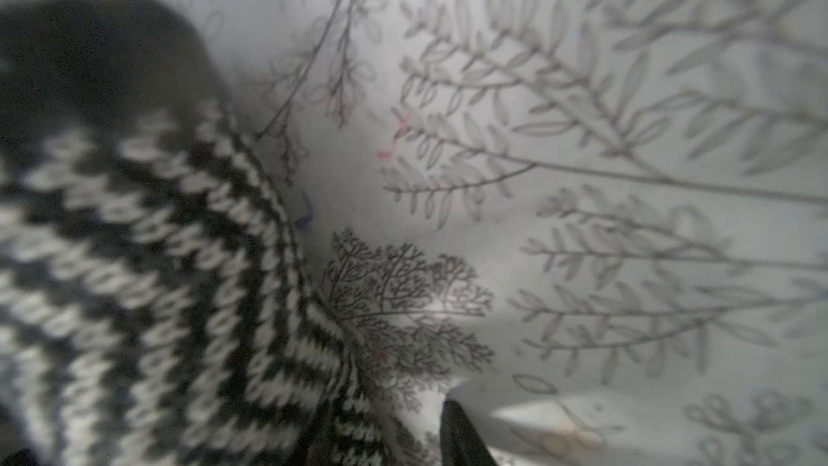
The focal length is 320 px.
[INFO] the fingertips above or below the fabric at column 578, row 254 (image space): Below
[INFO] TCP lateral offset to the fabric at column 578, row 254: Right: 3.7cm
